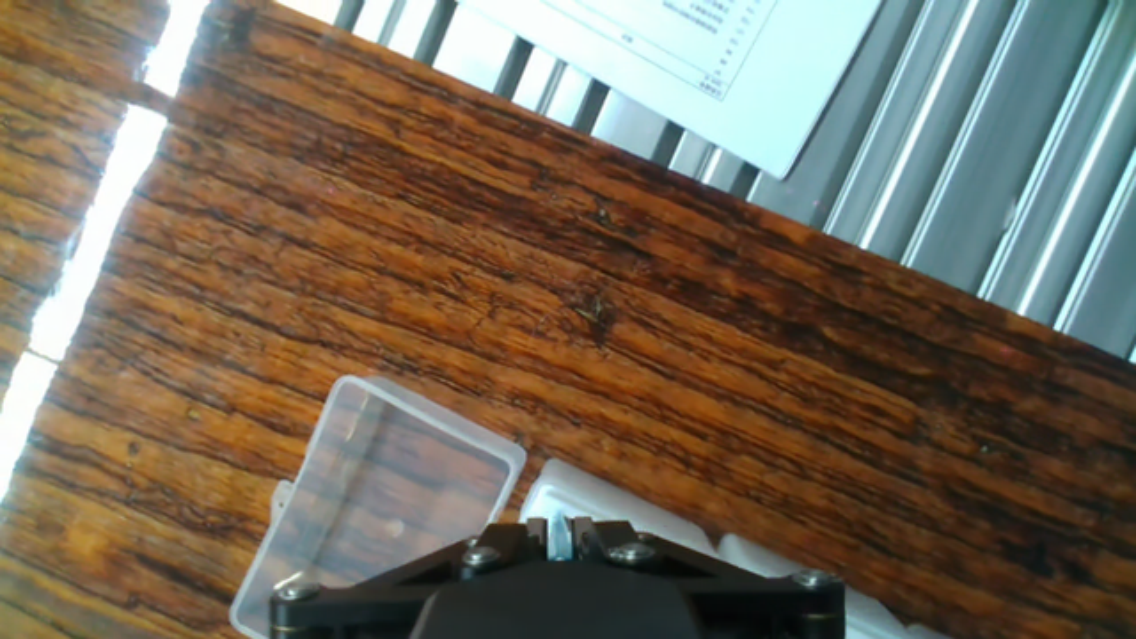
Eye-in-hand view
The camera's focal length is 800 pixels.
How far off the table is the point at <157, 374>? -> 0.0 cm.
